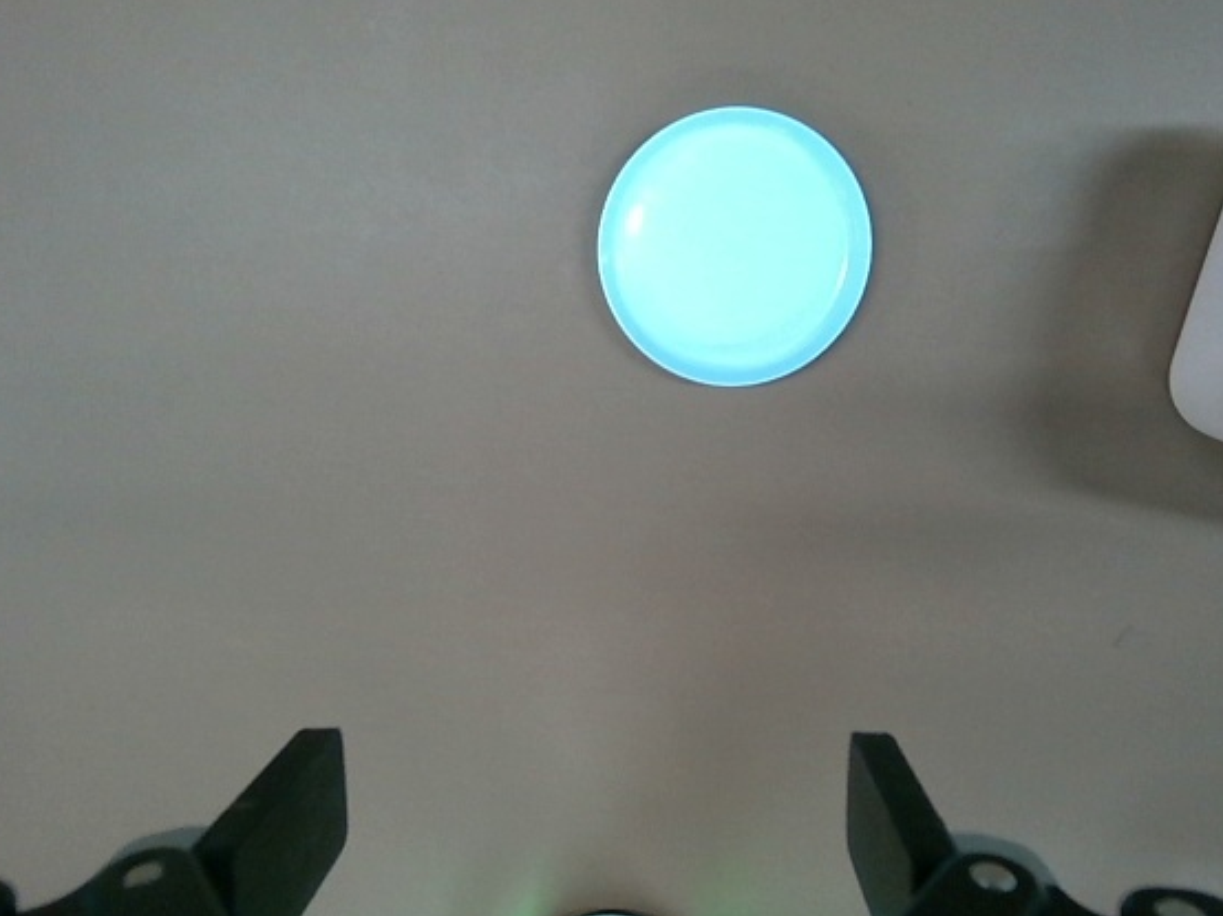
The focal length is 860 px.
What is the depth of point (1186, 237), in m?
0.582
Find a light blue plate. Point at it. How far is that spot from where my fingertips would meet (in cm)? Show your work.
Where the fingertips would meet: at (595, 781), depth ≈ 16.4 cm
Light blue plate: at (738, 228), depth ≈ 59.0 cm
Ahead = object depth - fingertip depth = 59.0 - 16.4 = 42.6 cm
Right of the fingertips ≈ 7.2 cm
Down from the fingertips ≈ -22.0 cm
Straight-line distance = sqrt(ahead^2 + right^2 + down^2) = sqrt(42.6^2 + 7.2^2 + (-22.0)^2) = 48.5 cm
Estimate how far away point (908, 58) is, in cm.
56.8
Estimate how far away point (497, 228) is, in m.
0.606
